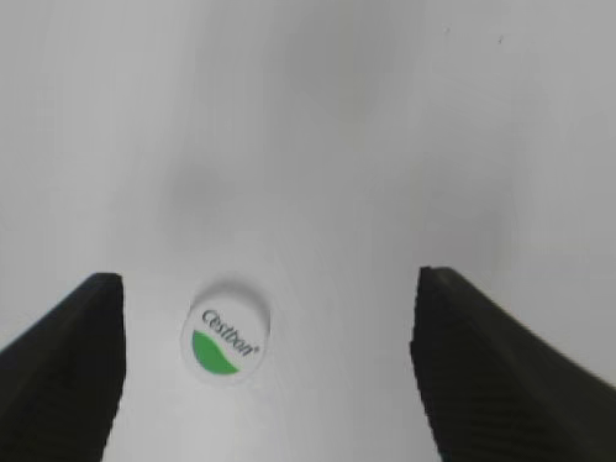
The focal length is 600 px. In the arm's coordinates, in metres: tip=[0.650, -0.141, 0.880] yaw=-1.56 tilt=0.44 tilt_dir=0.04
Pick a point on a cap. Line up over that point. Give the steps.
Cap: pixel (264, 341)
Where the gripper would land: (269, 261)
Error right in the picture: about -0.001 m
Error up in the picture: about -0.028 m
Picture right, in the arm's axes = (cos(yaw), sin(yaw)) = (cos(-1.56), sin(-1.56)) = (0.011, -1.000)
Picture up, in the arm's axes = (-sin(yaw), cos(yaw)) = (1.000, 0.011)
Move = error right * picture right + error up * picture up = -0.001 * (0.011, -1.000) + (-0.028) * (1.000, 0.011) = (-0.028, 0.001) m
Target = tip + move = (0.650, -0.141) + (-0.028, 0.001) = (0.622, -0.140) m
Length of the move = sqrt((-0.028)^2 + 0.001^2) = 0.028 m
Lined up before the move (within 0.02 m)? 0.028 >= 0.02, so no
